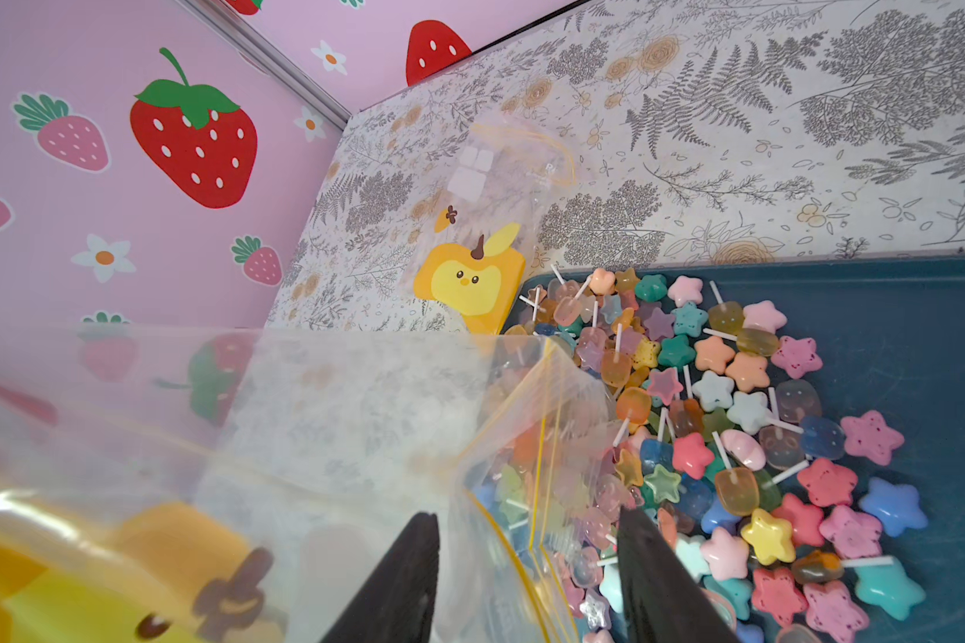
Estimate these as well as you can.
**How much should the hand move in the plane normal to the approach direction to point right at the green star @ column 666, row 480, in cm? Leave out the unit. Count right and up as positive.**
[8.3, -9.9]

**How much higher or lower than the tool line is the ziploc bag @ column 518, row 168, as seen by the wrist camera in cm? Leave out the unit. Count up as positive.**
2.9

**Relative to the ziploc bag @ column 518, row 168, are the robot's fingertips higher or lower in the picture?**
lower

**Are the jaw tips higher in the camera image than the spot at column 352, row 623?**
yes

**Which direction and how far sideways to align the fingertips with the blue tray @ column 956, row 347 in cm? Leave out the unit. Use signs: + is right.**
21.7

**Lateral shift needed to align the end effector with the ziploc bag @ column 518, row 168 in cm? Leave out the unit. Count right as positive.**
-1.2

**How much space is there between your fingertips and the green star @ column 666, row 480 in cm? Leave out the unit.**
16.7

